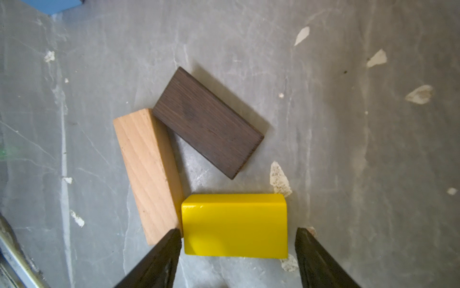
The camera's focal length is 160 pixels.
Question: Edge to edge, how wide is the dark brown block at (226, 139)?
Answer: approx. 0.028 m

Question: longest dimension the dark brown block at (226, 139)
Answer: approx. 0.057 m

Question: How far from the camera would you say the dark brown block at (226, 139) is?
Answer: approx. 0.087 m

